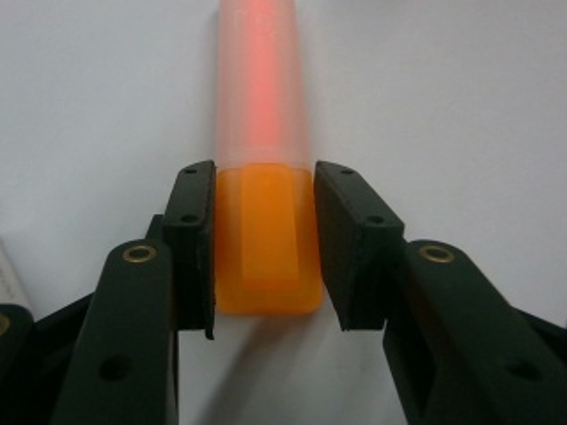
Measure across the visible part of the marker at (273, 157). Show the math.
Physical span ~ 2.4 cm
Opposite edges: (217, 157), (309, 157)
Span in the image = 309 - 217 = 92 px
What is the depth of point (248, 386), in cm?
9.6
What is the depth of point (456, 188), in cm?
11.5
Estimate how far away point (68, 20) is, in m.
0.152
